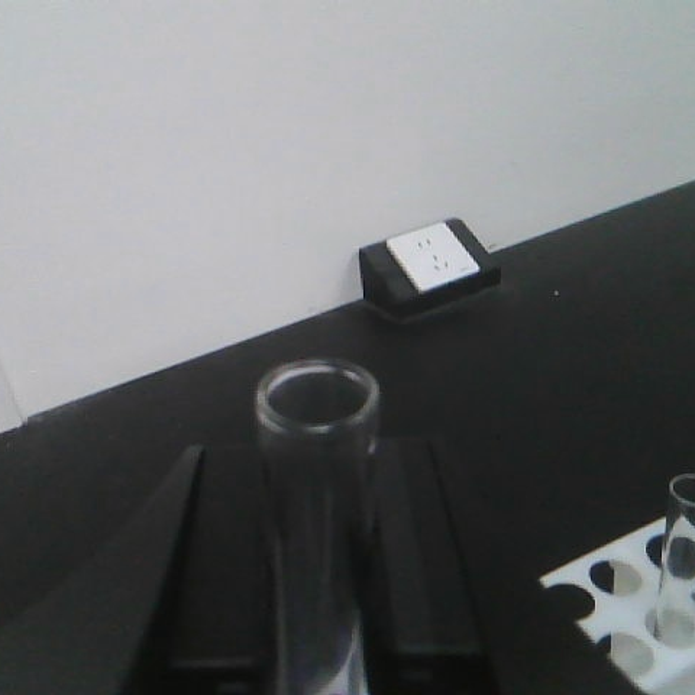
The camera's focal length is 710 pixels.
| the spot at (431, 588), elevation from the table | 320 millimetres |
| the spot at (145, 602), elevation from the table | 329 millimetres |
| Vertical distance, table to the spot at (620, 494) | 0 millimetres |
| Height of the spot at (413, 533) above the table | 318 millimetres |
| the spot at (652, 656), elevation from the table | 95 millimetres |
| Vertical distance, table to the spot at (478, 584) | 321 millimetres |
